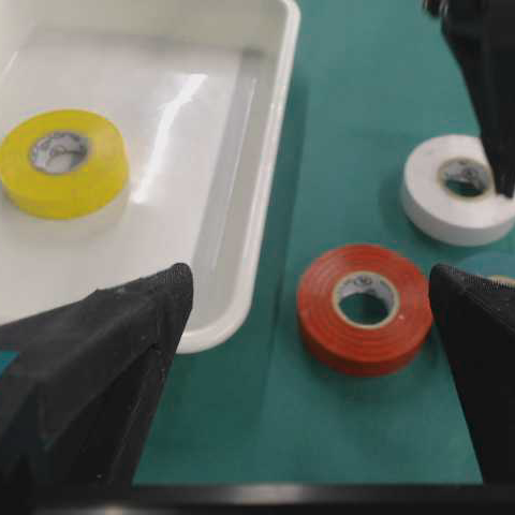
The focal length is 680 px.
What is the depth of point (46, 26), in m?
0.50
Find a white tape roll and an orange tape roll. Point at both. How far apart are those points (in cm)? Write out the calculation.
White tape roll: pixel (451, 201), depth ≈ 41.1 cm
Orange tape roll: pixel (352, 348), depth ≈ 34.9 cm
Offset in the image plane ≈ 10.2 cm
Depth offset = 41.1 − 34.9 = 6.2 cm
Straight-line distance = √(offset in the image plane² + depth offset²) = √(10.2² + 6.2²) = 11.9 cm
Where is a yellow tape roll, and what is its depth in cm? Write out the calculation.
Location: (61, 161)
Edge pixels: (0, 178), (124, 151)
Span in pixels = √((124 − 0)² + (178 − 151)²) = 127 px
Actual span ≈ 7.2 cm
Distance from the camera = focal length × actual span ÷ span in pixels = 680 × 7.2 ÷ 127 = 38.6 cm
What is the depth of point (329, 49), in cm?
51.5
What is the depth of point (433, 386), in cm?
36.1
